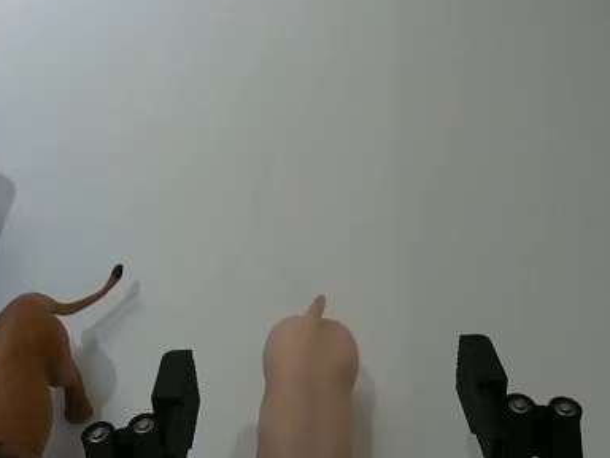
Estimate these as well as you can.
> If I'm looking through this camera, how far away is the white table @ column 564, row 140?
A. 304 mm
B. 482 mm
A
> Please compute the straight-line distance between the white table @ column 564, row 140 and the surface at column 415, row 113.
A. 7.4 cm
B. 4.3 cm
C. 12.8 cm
A
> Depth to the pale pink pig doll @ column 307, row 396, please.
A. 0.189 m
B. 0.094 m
A
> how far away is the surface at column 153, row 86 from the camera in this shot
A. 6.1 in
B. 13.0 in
B
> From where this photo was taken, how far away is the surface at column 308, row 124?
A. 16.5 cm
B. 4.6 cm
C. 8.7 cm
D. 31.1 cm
D
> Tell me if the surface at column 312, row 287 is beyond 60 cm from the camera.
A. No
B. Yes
A
